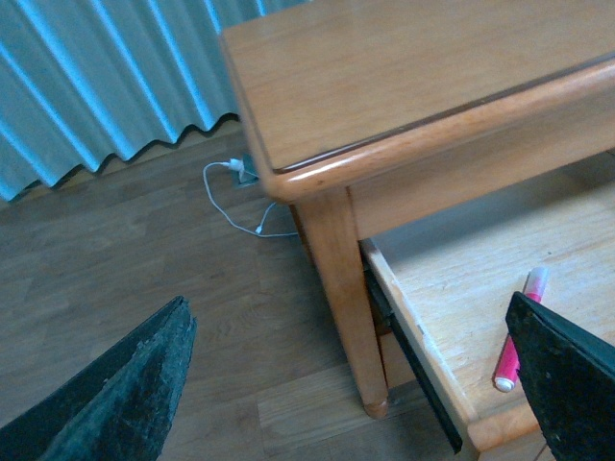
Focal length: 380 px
I want to know how far the point at <70, 164> is from the camera.
A) 58.2 inches
B) 125.0 inches
A) 58.2 inches
I want to know how far the point at <611, 131> is from the camera.
A) 25.2 inches
B) 12.0 inches
B) 12.0 inches
Find the depth of the pink marker near <507, 365>.
A) 7.9 inches
B) 20.5 inches
C) 12.7 inches
C) 12.7 inches
How far does the camera sit from the point at <93, 349>?
A) 73.9 inches
B) 34.7 inches
B) 34.7 inches
What distance is the point at <254, 220> from the camera at?
A) 61.3 inches
B) 29.4 inches
C) 42.4 inches
C) 42.4 inches
Compare the point at <452, 127> with the point at <94, 192>: which one is closer to the camera?
A) the point at <452, 127>
B) the point at <94, 192>
A) the point at <452, 127>
what is distance between the pink marker near <507, 365> and the point at <452, 127>
A) 4.4 inches
B) 8.2 inches
B) 8.2 inches
